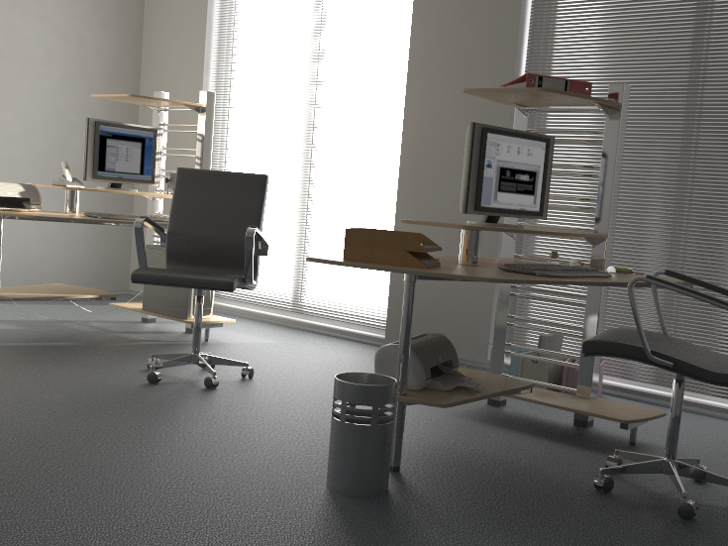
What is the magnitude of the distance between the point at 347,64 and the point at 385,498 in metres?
4.08

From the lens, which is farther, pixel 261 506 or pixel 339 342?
pixel 339 342

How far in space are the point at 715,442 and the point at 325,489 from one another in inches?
79.0

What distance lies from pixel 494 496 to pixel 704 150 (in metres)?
2.53

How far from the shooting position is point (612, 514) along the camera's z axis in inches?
112

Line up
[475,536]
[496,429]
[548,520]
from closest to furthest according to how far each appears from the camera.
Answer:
[475,536] < [548,520] < [496,429]

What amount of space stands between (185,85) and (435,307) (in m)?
2.96

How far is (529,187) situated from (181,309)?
253 cm

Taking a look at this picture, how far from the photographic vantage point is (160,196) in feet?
19.6

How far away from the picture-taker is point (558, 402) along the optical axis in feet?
12.6

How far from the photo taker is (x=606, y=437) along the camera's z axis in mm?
3852

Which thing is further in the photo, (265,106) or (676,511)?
(265,106)

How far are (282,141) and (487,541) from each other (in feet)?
15.1

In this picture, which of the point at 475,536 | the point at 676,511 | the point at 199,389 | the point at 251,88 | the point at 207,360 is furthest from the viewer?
the point at 251,88

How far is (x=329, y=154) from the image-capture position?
20.9 feet

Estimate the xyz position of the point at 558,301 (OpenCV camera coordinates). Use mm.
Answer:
(916, 136, 4116)

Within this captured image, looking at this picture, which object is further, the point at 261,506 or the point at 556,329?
the point at 556,329

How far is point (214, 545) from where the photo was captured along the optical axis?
2353 millimetres

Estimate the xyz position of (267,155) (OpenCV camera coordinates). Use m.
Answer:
(-0.73, -0.90, 6.77)

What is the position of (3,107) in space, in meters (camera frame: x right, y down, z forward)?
(-2.65, -1.22, 6.58)

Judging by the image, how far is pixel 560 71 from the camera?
509cm

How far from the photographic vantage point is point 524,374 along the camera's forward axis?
4775 millimetres

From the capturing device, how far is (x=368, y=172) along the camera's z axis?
5.98m
